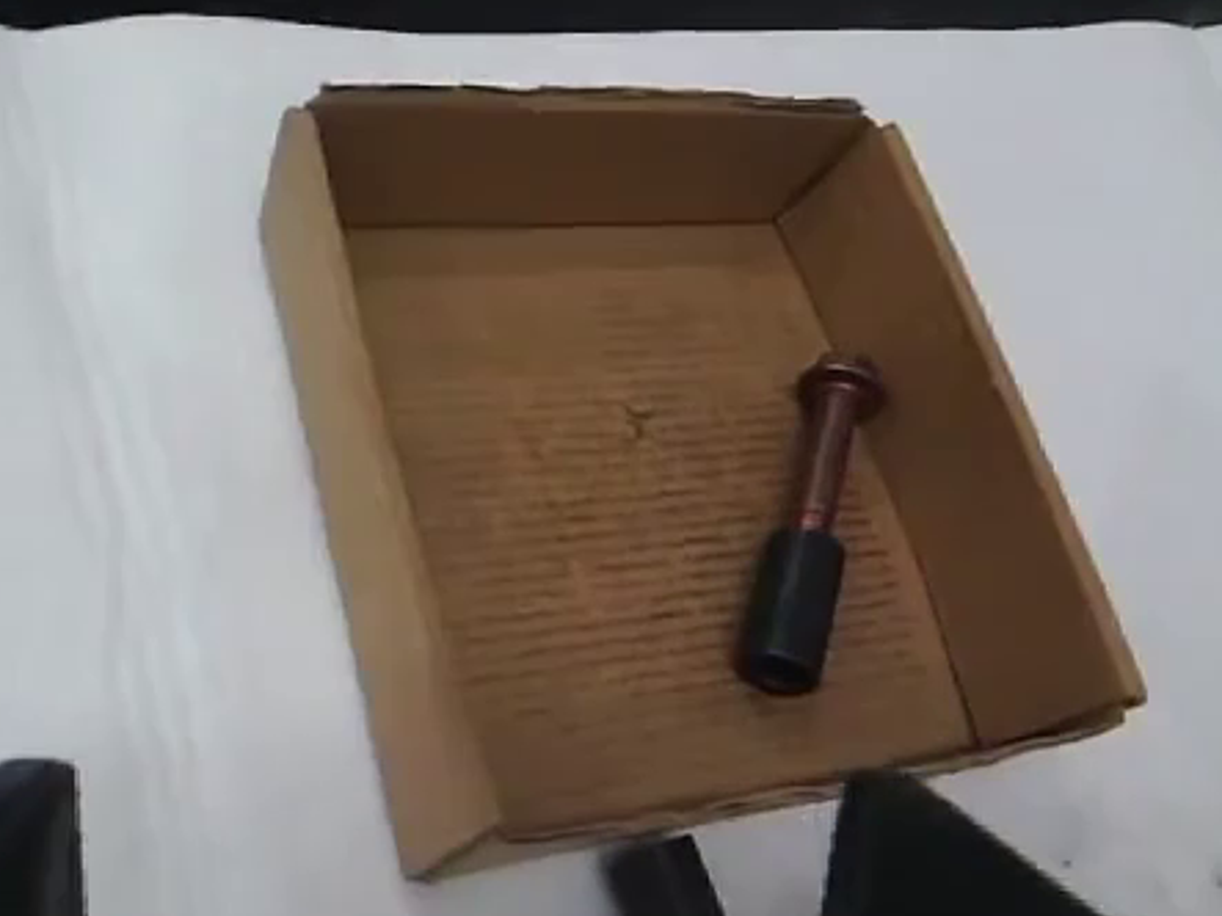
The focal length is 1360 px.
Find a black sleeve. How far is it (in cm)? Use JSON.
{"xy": [798, 547], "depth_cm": 29.9}
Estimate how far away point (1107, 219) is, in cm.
41.3
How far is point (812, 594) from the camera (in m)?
0.293
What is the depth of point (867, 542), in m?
0.325
